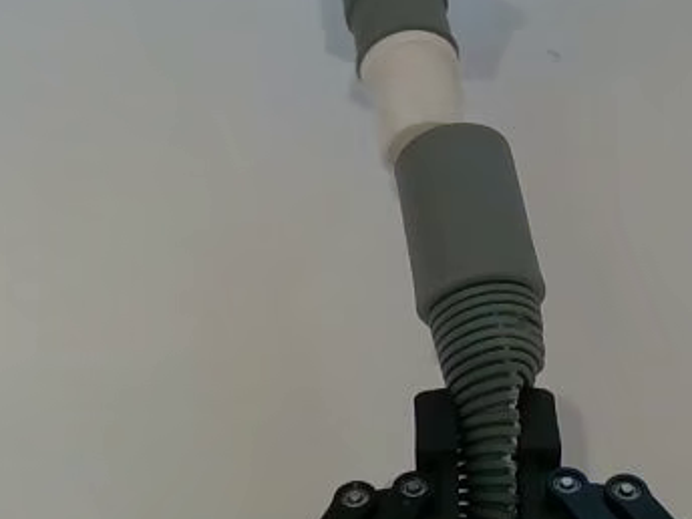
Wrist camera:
Compare pixel x=690, y=455 with the socket at x=467, y=220: which one is closer to the camera?
A) pixel x=690, y=455
B) the socket at x=467, y=220
Answer: B)
What's the distance to pixel x=57, y=365 from the camera position?
A) 0.468 metres
B) 0.109 metres
C) 0.226 metres
Answer: C)
Camera distance of pixel x=222, y=503?
A) 0.098 metres
B) 0.204 metres
Answer: B)
